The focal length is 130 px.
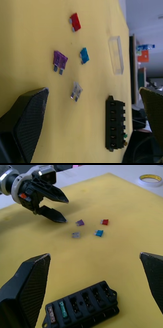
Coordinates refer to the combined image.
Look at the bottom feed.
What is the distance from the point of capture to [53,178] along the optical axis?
0.997 feet

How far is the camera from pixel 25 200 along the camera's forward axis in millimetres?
264

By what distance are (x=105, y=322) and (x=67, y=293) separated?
0.212 feet

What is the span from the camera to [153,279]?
0.084m

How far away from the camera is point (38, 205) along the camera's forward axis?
0.292m

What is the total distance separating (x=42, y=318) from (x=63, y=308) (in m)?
0.037

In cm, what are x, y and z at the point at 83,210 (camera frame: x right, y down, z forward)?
(0.5, -9.2, 33.9)

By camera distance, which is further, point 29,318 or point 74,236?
point 74,236

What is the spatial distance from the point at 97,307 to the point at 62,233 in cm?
17.2

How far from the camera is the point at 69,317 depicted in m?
0.157

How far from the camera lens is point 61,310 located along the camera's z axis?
0.539 feet

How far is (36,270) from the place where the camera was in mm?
75

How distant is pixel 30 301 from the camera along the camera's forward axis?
0.220 feet

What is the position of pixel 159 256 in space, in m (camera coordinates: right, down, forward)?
(0.050, 0.007, 0.084)

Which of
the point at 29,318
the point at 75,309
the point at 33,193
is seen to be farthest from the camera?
the point at 33,193

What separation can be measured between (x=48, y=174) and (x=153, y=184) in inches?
13.36

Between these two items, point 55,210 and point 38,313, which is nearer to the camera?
point 38,313

